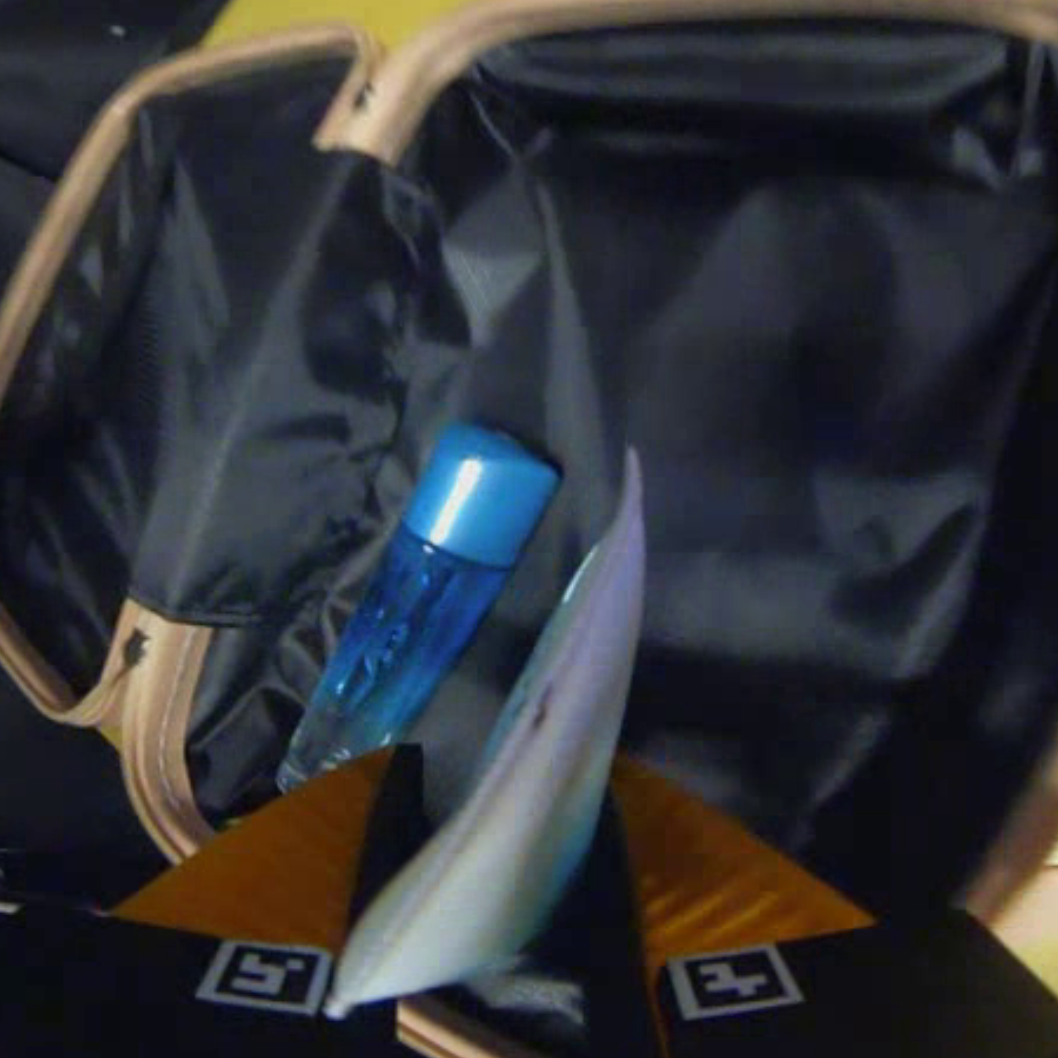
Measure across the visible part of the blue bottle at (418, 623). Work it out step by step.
Real size ≈ 3.6 cm
Opposite edges: (359, 593), (466, 649)
Size in pixels = √((466 − 359)² + (649 − 593)²) = 121 px
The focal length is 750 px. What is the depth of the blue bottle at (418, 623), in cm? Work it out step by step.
Distance = focal length × real size ÷ size in pixels = 750 × 3.6 ÷ 121 = 22.3 cm
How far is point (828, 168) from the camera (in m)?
0.195
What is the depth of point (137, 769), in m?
0.194
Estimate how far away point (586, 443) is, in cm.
22.0
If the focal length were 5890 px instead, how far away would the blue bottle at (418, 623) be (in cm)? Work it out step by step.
Distance = focal length × real size ÷ size in pixels = 5890 × 3.6 ÷ 121 = 175.2 cm
